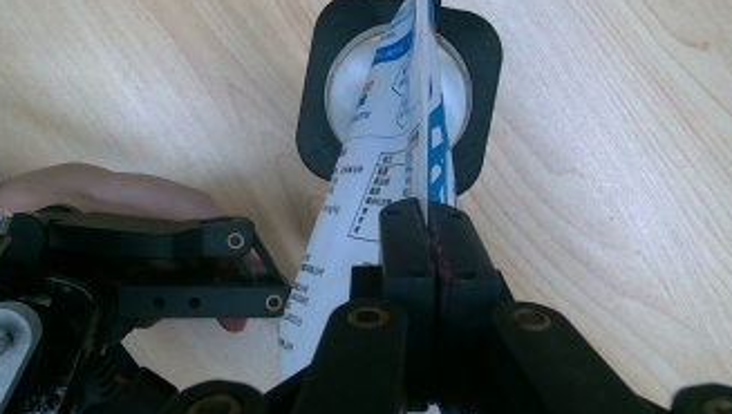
depth excess of the black-framed white dish at pixel column 325, row 57 over the point at column 101, row 249 (centimetres): 3.8
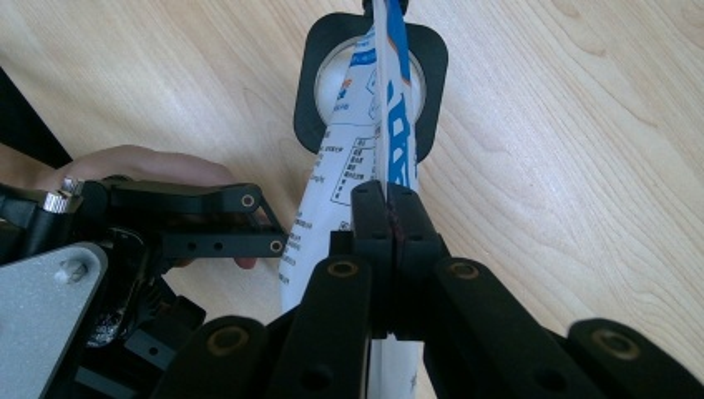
depth excess of the point at column 83, row 128 over the black holder at pixel column 308, row 92 (centimetres): 8.8
